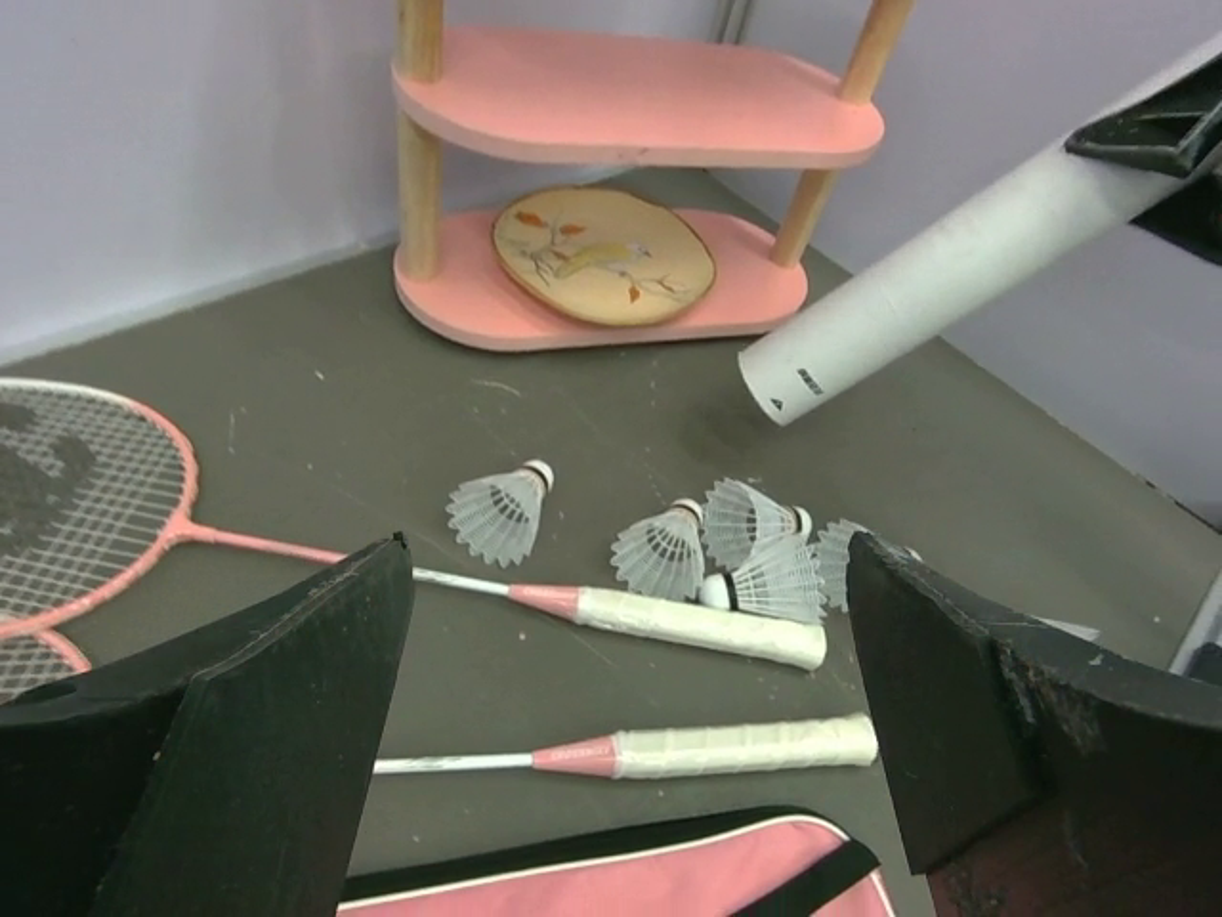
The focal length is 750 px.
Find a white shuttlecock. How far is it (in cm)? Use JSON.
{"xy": [493, 511], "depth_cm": 48.3}
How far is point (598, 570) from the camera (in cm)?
51.2
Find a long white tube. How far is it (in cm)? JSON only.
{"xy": [1058, 201], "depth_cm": 43.2}
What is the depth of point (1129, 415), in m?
0.729
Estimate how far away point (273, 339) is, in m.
0.588
